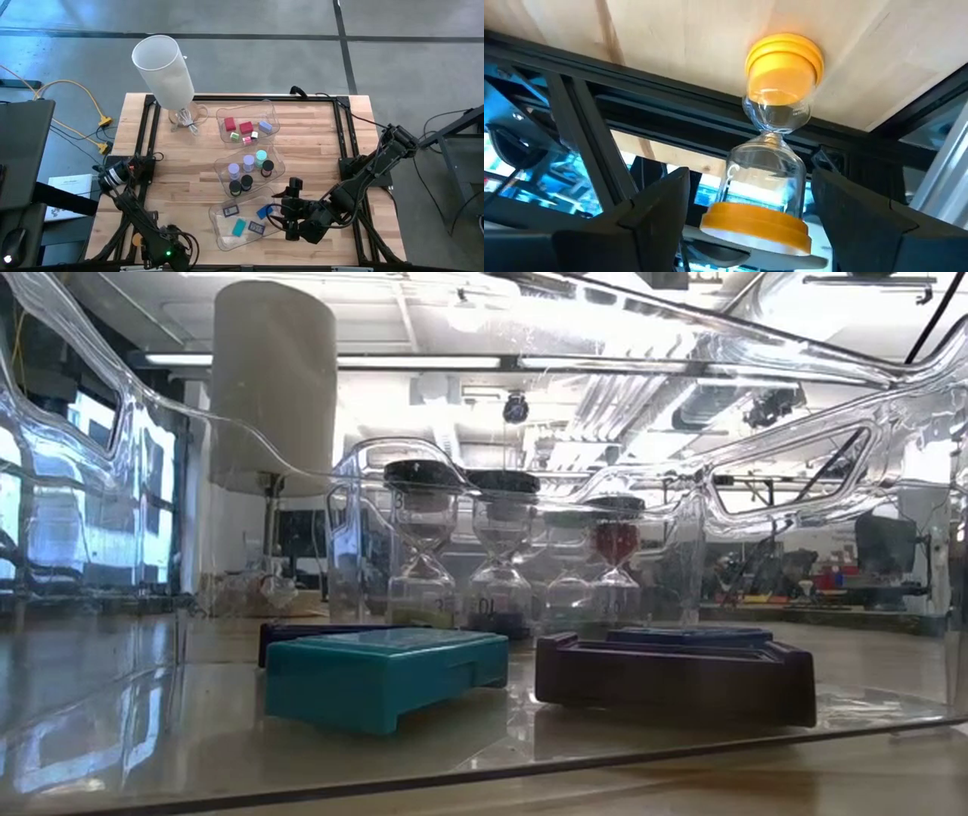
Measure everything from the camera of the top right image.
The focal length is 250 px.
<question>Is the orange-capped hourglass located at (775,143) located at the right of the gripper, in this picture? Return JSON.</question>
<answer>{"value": true}</answer>
